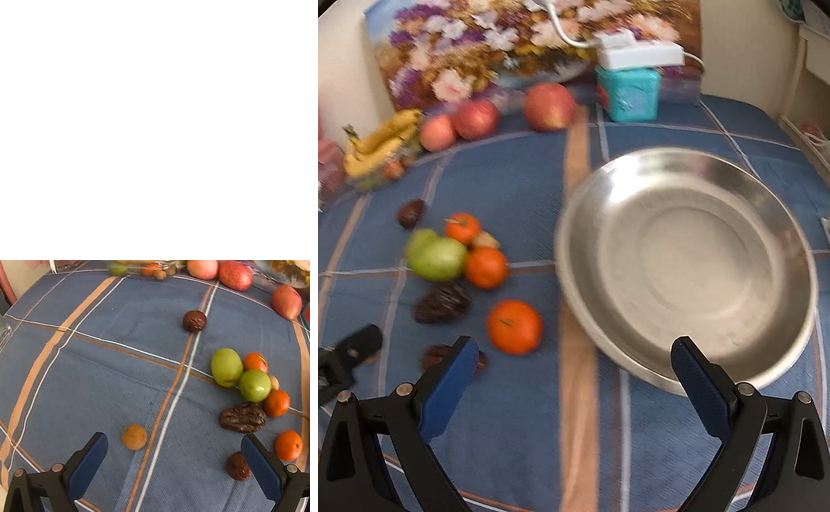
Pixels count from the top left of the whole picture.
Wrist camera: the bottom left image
The spot at (274, 461) has a depth from the camera of 6.1 centimetres.
Comparing the bench at (92, 359) with the dark date at (239, 466), the object at greater depth is the bench.
Of the spot at (232, 457) and the spot at (62, 433), the shallower in depth is the spot at (232, 457).
Seen from the camera, the spot at (235, 496) lies at a depth of 12.9 centimetres.
The photo places the spot at (232, 496) at a depth of 13.0 centimetres.
From the dark date at (239, 466) to the bench at (92, 359) it is 21.8 centimetres.
